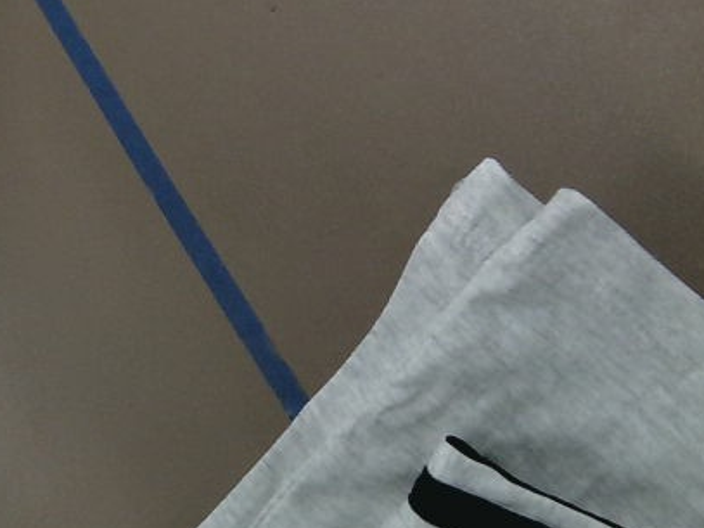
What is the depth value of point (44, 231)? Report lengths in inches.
About 12.6 inches
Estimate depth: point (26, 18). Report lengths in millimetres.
About 337 millimetres
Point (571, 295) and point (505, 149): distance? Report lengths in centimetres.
About 5.5 centimetres
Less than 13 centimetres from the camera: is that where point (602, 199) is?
No
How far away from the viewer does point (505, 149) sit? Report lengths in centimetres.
About 25.7 centimetres
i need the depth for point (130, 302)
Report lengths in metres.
About 0.302 metres
